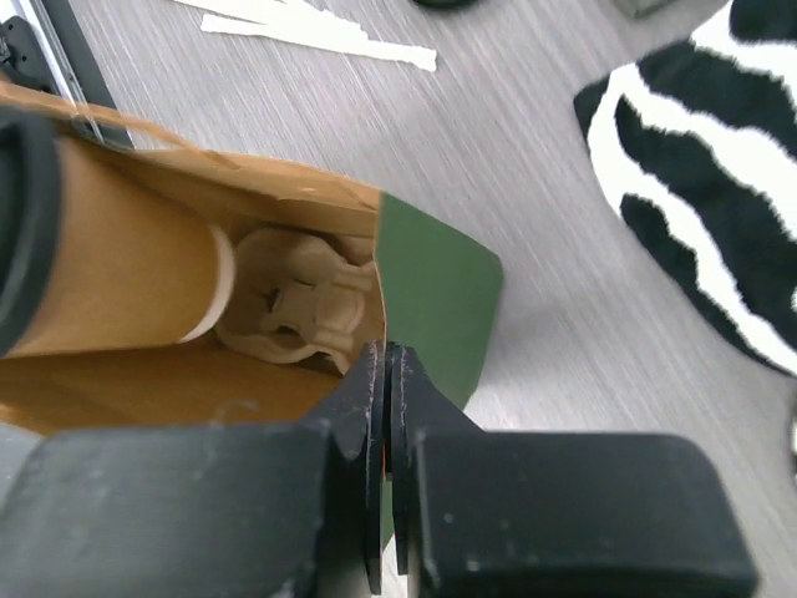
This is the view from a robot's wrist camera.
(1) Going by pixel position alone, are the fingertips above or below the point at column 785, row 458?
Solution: above
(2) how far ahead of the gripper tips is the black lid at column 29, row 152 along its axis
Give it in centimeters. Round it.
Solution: 4 centimeters
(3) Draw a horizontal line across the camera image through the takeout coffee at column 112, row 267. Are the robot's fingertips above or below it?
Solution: below
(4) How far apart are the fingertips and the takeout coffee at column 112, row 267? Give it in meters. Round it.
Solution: 0.10 meters
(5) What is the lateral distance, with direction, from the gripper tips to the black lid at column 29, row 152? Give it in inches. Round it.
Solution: 4 inches to the left
